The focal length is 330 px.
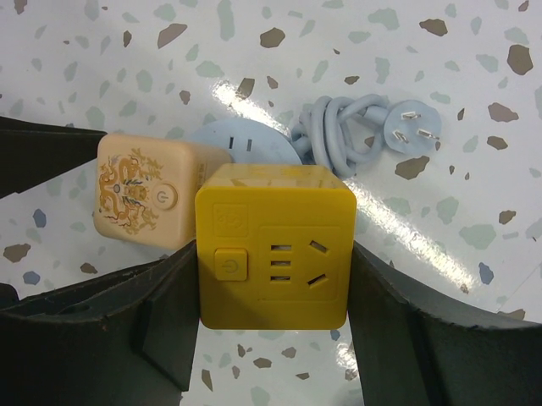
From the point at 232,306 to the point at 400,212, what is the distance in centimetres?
15.9

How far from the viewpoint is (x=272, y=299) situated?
128mm

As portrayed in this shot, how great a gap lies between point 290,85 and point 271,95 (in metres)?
0.016

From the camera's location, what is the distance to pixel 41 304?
12.8 cm

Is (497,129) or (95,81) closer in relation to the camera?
(497,129)

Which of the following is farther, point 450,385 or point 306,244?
point 306,244

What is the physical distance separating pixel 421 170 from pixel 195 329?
7.47 inches

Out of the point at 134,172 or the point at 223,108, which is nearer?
the point at 134,172

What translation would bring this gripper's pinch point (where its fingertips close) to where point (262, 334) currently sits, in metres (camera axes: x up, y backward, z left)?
(-0.080, -0.107, 0.011)

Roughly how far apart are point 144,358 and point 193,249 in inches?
2.13

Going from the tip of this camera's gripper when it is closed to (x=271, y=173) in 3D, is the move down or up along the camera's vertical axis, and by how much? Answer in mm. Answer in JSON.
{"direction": "up", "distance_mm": 33}

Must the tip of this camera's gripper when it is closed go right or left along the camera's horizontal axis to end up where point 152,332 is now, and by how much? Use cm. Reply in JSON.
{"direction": "left", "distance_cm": 3.0}

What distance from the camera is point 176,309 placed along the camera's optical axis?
103 millimetres

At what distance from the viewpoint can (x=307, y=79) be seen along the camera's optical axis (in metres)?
0.245

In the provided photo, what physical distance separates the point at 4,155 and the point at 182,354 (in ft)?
0.492

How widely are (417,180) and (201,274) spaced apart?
0.178 metres

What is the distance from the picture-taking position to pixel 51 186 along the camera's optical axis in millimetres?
274

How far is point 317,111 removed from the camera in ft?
0.678

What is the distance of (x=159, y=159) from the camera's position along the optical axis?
16.5 centimetres

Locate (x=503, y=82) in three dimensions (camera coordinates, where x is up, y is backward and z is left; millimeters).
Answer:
(88, -229, -157)

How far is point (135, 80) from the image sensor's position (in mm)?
261

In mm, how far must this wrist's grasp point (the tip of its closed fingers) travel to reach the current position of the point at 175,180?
59

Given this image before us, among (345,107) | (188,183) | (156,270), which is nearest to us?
(156,270)

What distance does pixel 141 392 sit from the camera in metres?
0.079

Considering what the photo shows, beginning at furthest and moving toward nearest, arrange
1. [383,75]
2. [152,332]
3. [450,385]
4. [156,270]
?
1. [383,75]
2. [156,270]
3. [152,332]
4. [450,385]

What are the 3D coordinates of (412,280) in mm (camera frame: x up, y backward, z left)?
(-21, -97, -40)

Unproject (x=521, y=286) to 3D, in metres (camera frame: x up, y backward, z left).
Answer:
(-0.055, -0.233, -0.172)
